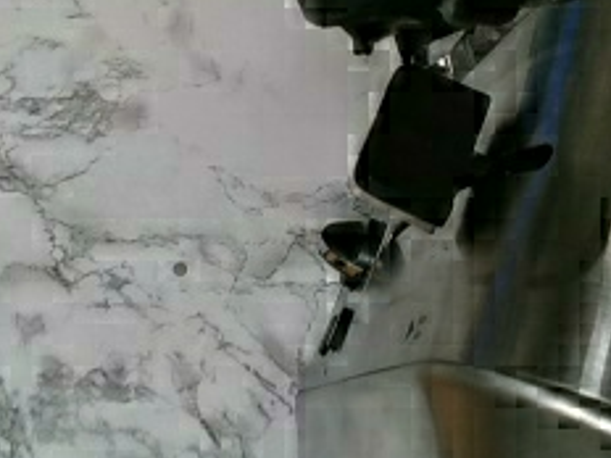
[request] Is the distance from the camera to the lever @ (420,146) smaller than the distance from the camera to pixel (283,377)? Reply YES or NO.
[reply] YES.
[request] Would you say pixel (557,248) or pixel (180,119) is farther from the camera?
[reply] Pixel (180,119).
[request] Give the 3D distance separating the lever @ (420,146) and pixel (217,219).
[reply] 16.5 cm.
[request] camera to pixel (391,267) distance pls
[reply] 25.4 cm.
